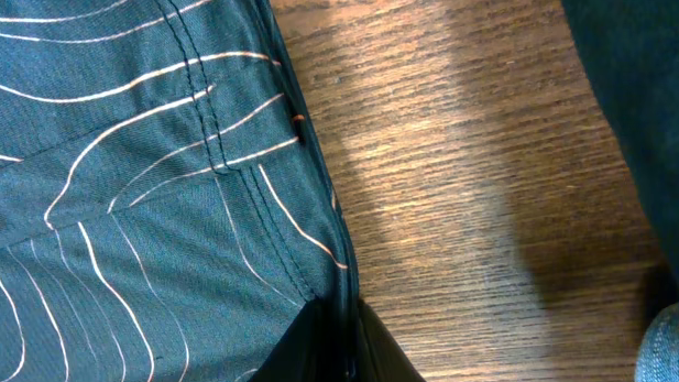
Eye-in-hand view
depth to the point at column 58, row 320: 0.116m
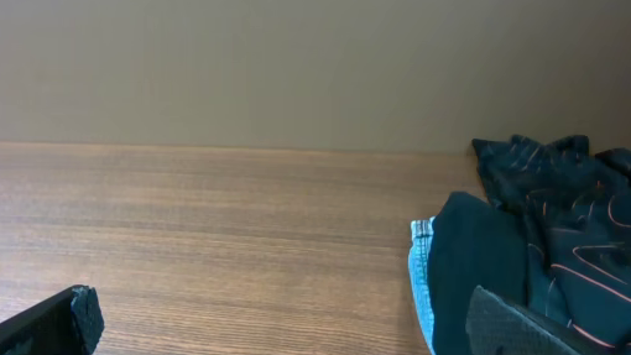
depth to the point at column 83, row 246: 0.406m
